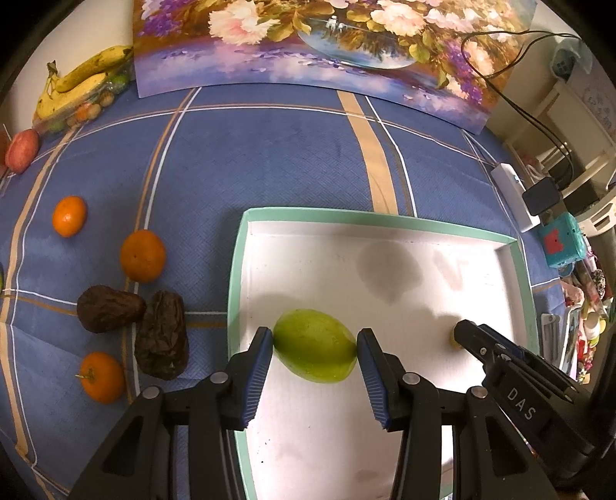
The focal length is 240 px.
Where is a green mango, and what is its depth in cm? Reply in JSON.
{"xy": [314, 350], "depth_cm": 10.9}
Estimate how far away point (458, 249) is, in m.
0.203
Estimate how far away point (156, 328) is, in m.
0.112
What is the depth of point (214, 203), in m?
0.168
